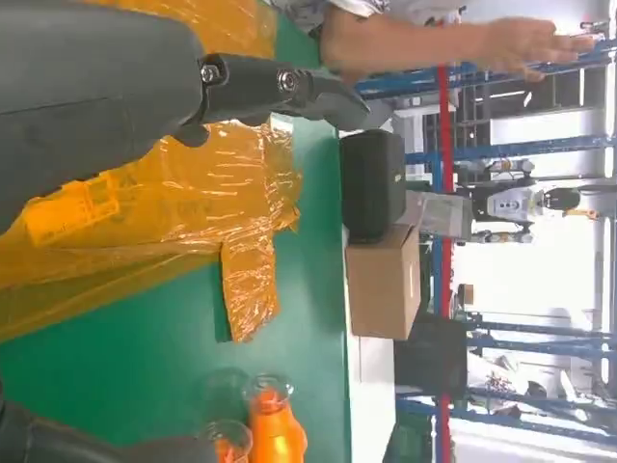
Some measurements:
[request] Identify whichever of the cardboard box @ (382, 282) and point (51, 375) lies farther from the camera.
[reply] That would be the cardboard box @ (382, 282).
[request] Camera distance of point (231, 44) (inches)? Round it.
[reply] Around 19 inches.
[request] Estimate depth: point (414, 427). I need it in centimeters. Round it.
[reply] About 253 centimeters.
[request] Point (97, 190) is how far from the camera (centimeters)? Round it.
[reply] That's 29 centimeters.
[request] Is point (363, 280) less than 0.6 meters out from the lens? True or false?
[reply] False
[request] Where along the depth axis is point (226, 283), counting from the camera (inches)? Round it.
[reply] Maybe 18 inches.
